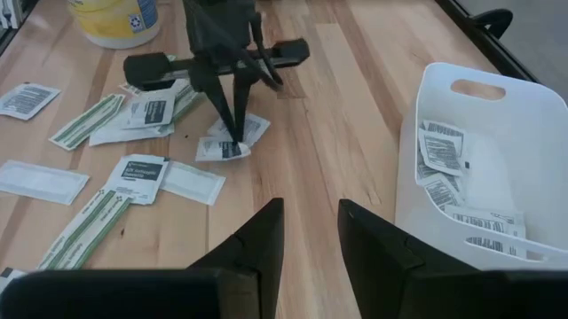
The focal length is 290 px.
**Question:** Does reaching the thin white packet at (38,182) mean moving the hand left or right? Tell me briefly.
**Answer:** The thin white packet at (38,182)? left.

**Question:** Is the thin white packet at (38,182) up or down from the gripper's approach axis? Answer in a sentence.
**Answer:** Shift down.

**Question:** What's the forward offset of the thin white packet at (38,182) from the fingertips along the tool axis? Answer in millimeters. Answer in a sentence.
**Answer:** The thin white packet at (38,182) is 156mm ahead.

